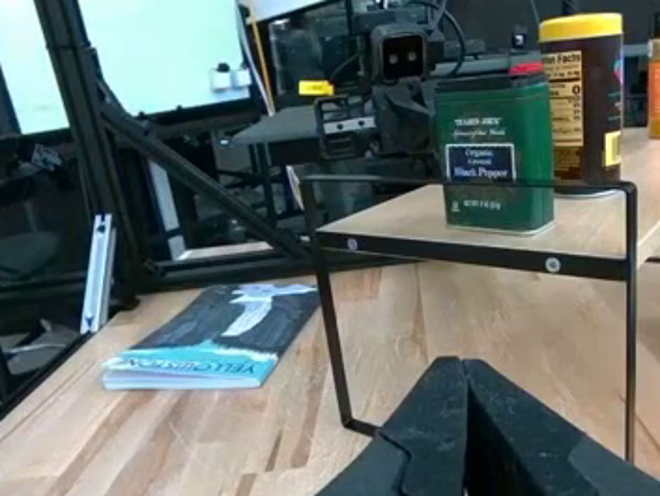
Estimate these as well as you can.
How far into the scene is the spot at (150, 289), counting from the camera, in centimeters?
80.7 cm
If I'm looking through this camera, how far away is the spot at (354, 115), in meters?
0.586 m
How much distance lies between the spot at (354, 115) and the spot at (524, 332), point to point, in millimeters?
259 mm
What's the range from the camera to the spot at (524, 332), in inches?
20.7 in
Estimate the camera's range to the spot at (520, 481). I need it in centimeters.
6.4 cm
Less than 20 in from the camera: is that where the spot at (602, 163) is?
yep
